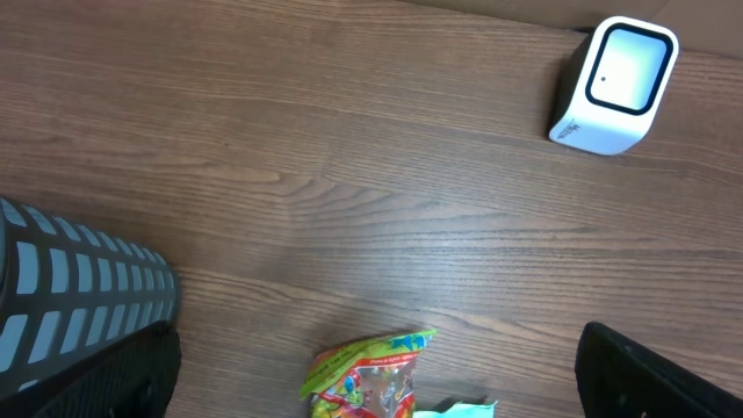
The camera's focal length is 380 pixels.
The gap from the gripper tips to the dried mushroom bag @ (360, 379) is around 29.1 centimeters.
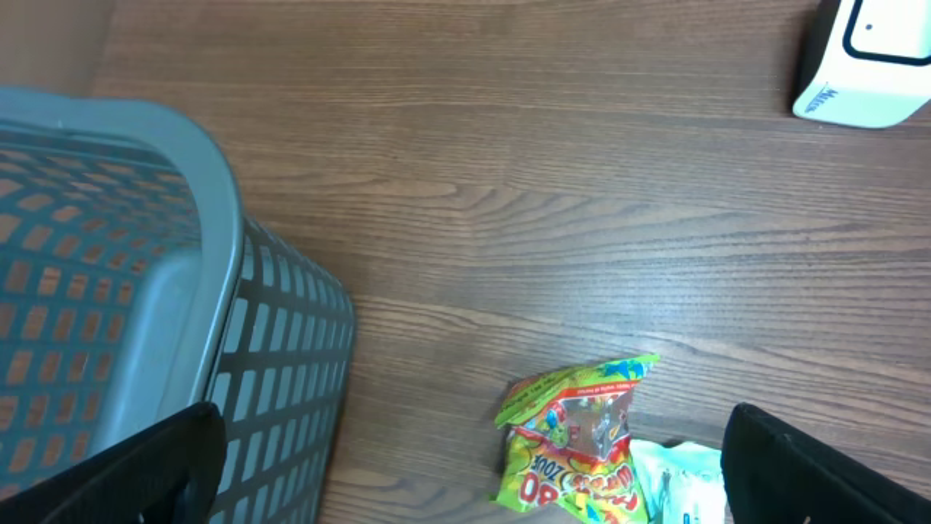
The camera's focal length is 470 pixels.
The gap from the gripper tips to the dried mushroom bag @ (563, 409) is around 31.1 centimeters.
